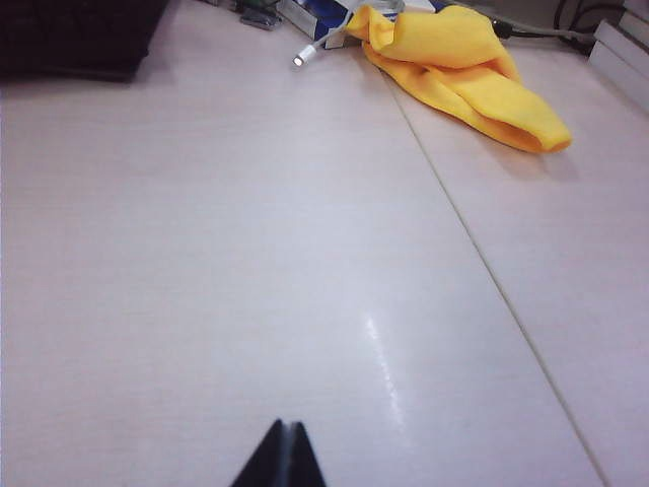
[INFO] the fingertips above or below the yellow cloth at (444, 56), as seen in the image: Below.
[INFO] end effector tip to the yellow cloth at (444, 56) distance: 42.0 cm.
